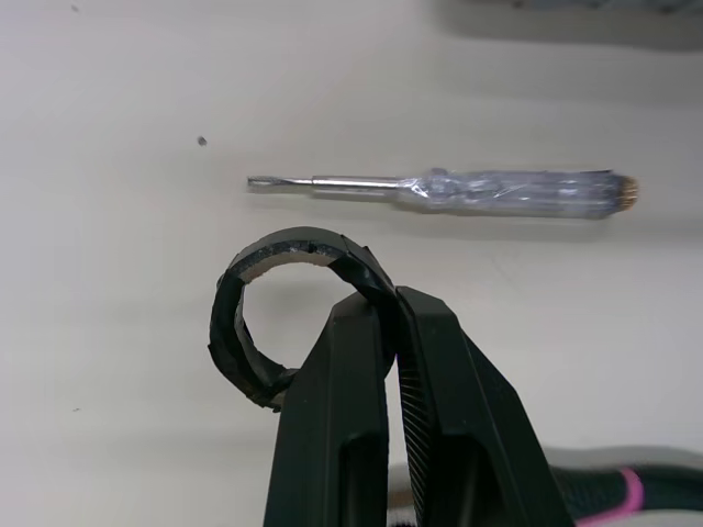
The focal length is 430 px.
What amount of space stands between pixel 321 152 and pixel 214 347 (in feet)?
0.31

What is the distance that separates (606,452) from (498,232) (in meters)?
0.09

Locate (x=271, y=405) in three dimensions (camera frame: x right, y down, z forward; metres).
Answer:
(-0.017, 0.031, 0.093)

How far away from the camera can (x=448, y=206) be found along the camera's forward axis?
0.15 metres

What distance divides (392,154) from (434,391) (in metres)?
0.11

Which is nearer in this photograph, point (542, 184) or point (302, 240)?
point (302, 240)

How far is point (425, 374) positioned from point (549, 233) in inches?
4.32

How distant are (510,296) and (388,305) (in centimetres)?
8.8

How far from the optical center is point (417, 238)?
15.7 cm

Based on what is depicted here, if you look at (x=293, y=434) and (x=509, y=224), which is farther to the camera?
(x=509, y=224)

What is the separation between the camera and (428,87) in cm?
15.2

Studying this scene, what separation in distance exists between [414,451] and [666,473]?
0.15 m

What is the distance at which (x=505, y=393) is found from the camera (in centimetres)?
6.6

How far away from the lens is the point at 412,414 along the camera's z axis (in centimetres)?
7.2

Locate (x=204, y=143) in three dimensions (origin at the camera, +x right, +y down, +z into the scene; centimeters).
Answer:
(-5.5, -4.6, 16.2)

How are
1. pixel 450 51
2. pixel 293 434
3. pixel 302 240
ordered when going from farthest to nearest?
pixel 450 51
pixel 302 240
pixel 293 434

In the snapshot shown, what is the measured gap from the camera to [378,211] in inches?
6.17

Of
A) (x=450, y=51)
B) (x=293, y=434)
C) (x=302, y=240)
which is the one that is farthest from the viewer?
(x=450, y=51)

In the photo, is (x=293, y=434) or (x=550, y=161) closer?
(x=293, y=434)

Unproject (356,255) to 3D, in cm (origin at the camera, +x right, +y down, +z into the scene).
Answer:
(0.1, -0.2, 8.5)

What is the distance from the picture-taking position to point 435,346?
7.1 cm

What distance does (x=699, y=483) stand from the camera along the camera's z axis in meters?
0.16

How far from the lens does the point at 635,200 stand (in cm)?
14.9
